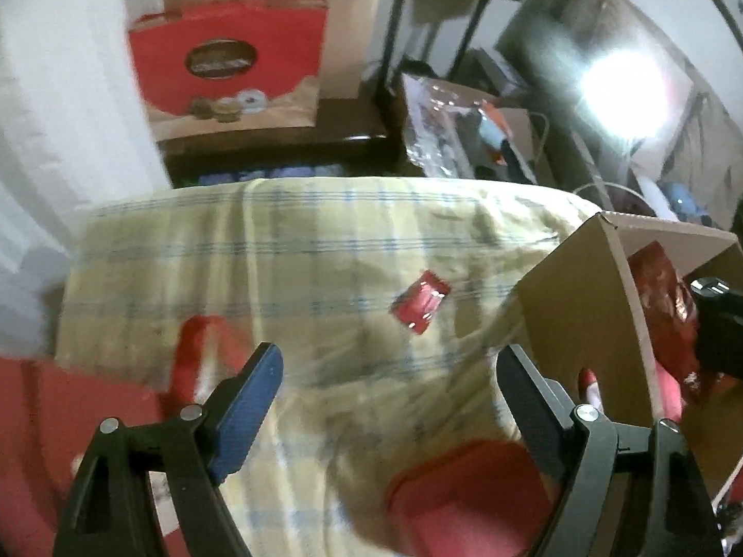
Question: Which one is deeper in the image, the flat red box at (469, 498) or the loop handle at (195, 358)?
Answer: The loop handle

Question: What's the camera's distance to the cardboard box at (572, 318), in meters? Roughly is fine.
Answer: 0.18 m

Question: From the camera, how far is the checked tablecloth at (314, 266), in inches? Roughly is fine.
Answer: 9 in

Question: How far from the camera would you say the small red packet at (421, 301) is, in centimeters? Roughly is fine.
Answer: 22 cm

